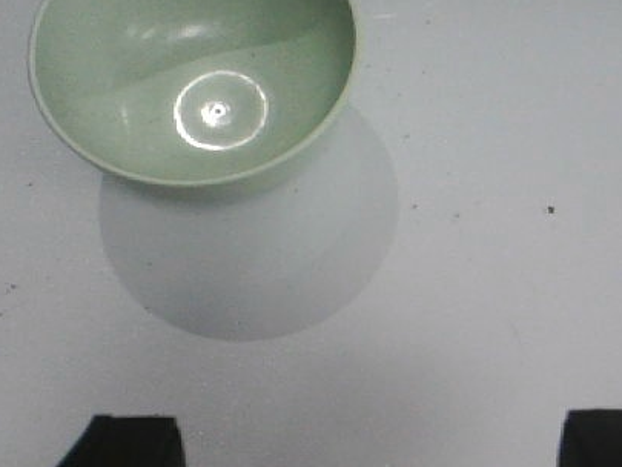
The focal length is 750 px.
estimated depth of pixel [11, 378] - 32 centimeters
distance from camera to pixel [303, 122] - 37 centimeters
range pixel [506, 326] to pixel [122, 157] - 19 centimeters
measured depth of pixel [506, 326] - 32 centimeters
